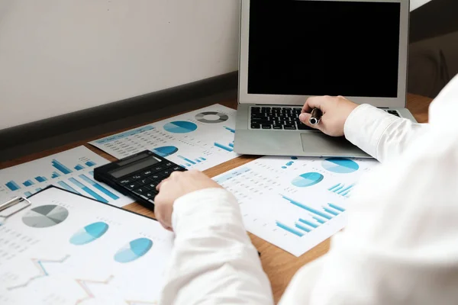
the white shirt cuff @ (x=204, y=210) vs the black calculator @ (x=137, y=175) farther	The black calculator
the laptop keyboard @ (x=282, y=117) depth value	1.44 m
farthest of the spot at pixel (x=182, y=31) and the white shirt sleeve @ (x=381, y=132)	The spot at pixel (x=182, y=31)
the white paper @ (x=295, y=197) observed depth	1.17 m
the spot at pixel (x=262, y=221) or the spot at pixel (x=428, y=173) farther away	The spot at pixel (x=262, y=221)
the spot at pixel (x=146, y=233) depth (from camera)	1.07 m
